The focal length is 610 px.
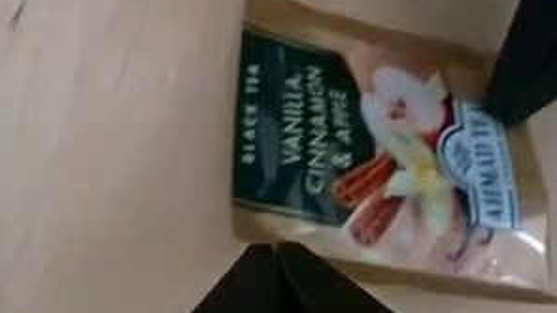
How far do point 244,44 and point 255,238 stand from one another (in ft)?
0.149

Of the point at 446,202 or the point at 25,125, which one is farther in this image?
the point at 446,202

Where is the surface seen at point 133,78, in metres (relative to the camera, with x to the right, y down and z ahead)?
(-0.033, -0.018, 0.136)

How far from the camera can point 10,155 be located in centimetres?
12.6

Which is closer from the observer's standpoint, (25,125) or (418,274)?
(25,125)

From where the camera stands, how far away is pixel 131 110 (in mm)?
135

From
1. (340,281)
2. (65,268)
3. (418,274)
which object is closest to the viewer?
(340,281)

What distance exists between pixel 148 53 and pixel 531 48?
8.5 cm

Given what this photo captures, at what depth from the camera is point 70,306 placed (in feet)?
0.410

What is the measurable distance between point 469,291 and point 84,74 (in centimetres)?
10.5

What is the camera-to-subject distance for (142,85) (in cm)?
13.7

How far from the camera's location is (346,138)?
14.8 cm

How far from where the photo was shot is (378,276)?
14.7 cm

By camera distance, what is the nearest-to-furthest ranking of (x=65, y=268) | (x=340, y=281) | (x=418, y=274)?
(x=340, y=281), (x=65, y=268), (x=418, y=274)

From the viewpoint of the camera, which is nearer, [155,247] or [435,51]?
[155,247]

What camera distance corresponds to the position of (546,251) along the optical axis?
16.2 cm

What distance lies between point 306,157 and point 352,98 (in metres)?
0.019

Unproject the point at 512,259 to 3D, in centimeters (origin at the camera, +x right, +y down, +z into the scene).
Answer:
(5.7, 2.5, 15.8)

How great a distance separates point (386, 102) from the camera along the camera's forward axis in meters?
0.153

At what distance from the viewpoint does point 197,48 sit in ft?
0.467

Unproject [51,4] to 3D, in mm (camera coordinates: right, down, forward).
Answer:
(-51, -34, 133)

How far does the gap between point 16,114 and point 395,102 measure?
0.089m

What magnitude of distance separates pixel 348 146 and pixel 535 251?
0.055 metres
